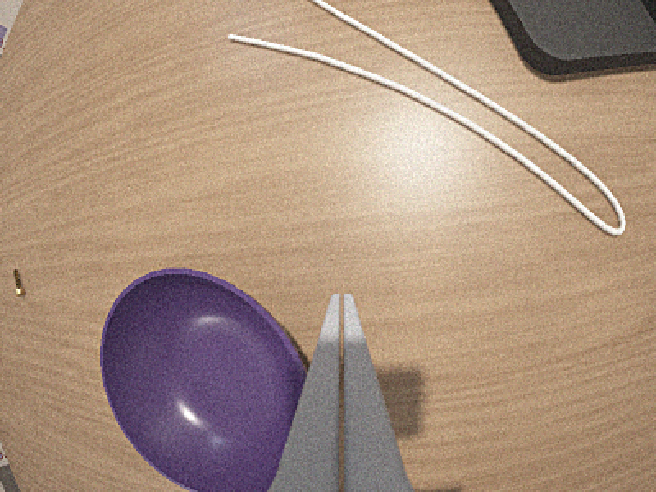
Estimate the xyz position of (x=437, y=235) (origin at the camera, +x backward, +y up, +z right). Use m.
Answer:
(-0.194, 0.006, 0.064)

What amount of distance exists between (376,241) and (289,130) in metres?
0.091

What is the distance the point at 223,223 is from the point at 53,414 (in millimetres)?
307

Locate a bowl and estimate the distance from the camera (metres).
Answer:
(200, 382), 0.217 metres

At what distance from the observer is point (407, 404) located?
19.4 centimetres

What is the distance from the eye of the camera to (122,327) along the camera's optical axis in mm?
193

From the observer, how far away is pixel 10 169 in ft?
0.940

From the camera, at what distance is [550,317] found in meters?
0.178

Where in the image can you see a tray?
(571, 0)

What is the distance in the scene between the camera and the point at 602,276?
0.171m

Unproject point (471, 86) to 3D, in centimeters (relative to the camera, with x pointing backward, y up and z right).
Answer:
(-19.2, 10.3, 9.3)

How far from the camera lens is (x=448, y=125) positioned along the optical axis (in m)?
0.194

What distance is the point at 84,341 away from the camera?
0.246 meters

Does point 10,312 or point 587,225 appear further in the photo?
point 10,312

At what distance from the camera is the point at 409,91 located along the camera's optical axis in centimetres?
19.6

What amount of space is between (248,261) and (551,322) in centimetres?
19.6

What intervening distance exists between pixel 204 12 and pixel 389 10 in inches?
6.27

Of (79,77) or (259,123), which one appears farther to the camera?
(79,77)

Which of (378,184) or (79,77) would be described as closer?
(378,184)
